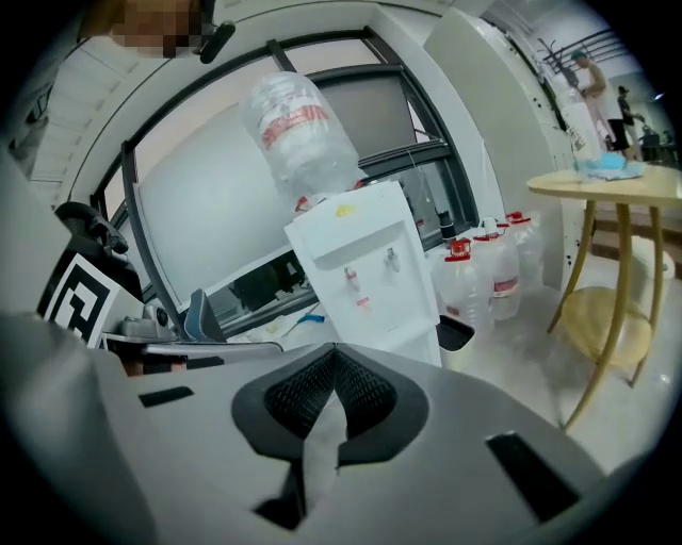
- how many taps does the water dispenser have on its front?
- there are two taps on the front.
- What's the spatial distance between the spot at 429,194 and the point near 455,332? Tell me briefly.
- Close to 46.5 in.
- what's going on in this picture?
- a gripper's fisheye camera looks out at a white water dispenser by a window, with a small round wooden table off to the right and people in the background.
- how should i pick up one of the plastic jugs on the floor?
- grip it by its red top handle and keep it upright
